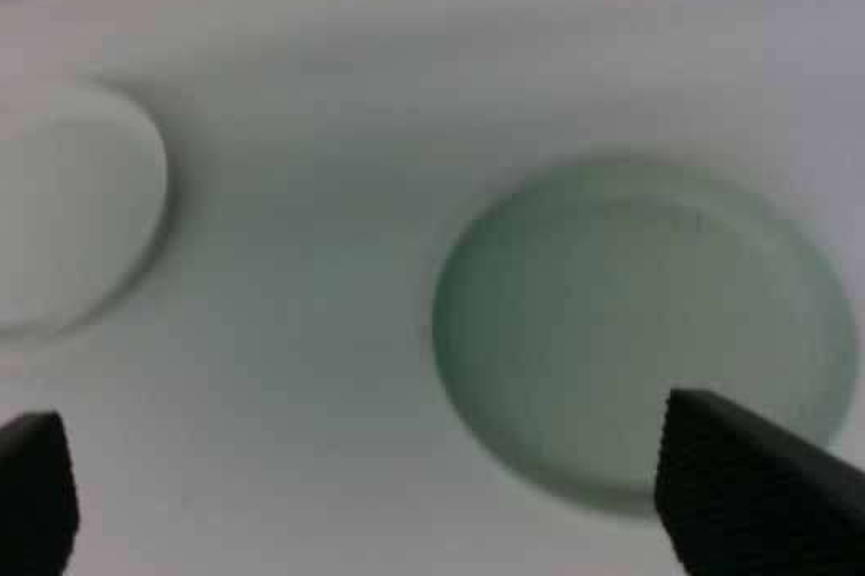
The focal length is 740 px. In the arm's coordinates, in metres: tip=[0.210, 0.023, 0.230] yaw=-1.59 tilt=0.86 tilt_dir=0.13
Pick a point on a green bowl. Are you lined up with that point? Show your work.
Green bowl: pixel (646, 322)
Going straight down, the gripper lands: below the picture
Offset right in the picture ≈ 0.107 m
Offset up in the picture ≈ 0.132 m
Picture right, in the arm's axes = (cos(yaw), sin(yaw)) = (cos(-1.59), sin(-1.59)) = (-0.019, -1.000)
Picture up, in the arm's axes = (-sin(yaw), cos(yaw)) = (1.000, -0.019)
Move = offset right * picture right + offset up * picture up = 0.107 * (-0.019, -1.000) + 0.132 * (1.000, -0.019) = (0.130, -0.110) m
New position = tip + move = (0.210, 0.023) + (0.130, -0.110) = (0.340, -0.087) m
Distance to move = sqrt(0.130^2 + (-0.110)^2) = 0.170 m
Lined up (within 0.02 m)? 0.170 >= 0.02, so no
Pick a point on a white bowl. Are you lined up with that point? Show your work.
White bowl: pixel (25, 208)
Going straight down, the gripper lands: below the picture
Offset right in the picture ≈ -0.248 m
Offset up in the picture ≈ 0.236 m
Picture right, in the arm's axes = (cos(yaw), sin(yaw)) = (cos(-1.59), sin(-1.59)) = (-0.019, -1.000)
Picture up, in the arm's axes = (-sin(yaw), cos(yaw)) = (1.000, -0.019)
Move = offset right * picture right + offset up * picture up = -0.248 * (-0.019, -1.000) + 0.236 * (1.000, -0.019) = (0.241, 0.244) m
New position = tip + move = (0.210, 0.023) + (0.241, 0.244) = (0.451, 0.267) m
Distance to move = sqrt(0.241^2 + 0.244^2) = 0.343 m
Lined up (within 0.02 m)? 0.343 >= 0.02, so no
